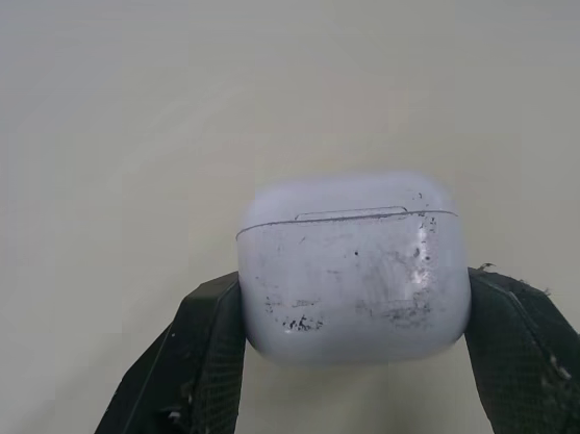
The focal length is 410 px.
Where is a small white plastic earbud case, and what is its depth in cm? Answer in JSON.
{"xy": [353, 267], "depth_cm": 8.3}
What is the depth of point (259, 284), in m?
0.086
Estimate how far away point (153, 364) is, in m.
0.065
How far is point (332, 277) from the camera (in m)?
0.083
